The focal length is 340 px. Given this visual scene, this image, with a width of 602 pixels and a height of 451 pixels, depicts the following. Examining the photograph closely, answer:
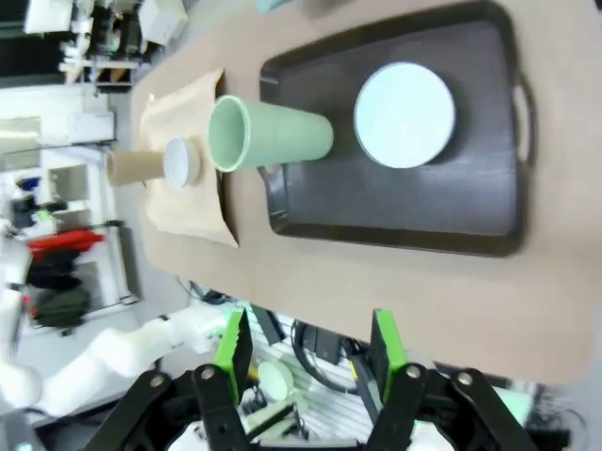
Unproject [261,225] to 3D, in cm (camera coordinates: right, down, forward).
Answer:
(-6.4, -1.9, 69.3)

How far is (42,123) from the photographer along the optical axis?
2.978 metres

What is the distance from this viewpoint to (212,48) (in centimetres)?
71.3

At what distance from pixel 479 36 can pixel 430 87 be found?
0.092 meters

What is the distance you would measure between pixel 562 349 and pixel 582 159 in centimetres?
21.7

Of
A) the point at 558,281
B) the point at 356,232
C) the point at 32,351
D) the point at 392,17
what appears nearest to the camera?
the point at 558,281

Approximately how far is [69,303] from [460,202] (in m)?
4.021

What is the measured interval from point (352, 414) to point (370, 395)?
6.15 inches

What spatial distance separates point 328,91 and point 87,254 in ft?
12.266

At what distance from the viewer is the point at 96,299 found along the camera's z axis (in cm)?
346.0

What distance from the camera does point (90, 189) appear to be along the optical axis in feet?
11.295

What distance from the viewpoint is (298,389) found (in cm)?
87.1

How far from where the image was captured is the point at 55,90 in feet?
9.792

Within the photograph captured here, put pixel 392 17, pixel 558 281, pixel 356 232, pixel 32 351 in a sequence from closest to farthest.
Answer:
pixel 558 281
pixel 392 17
pixel 356 232
pixel 32 351

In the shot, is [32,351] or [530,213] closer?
[530,213]

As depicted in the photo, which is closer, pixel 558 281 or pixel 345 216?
pixel 558 281

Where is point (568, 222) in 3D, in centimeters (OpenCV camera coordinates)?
(29.3, -1.4, 27.9)

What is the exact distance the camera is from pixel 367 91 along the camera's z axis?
0.398m

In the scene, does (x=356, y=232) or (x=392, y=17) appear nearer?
(x=392, y=17)

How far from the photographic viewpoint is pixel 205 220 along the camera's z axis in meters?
0.750

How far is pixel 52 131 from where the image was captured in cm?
306.7

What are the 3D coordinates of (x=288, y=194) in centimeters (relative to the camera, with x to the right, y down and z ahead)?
(-0.7, -7.4, 61.0)

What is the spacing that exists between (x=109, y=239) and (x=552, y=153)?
4.007 m
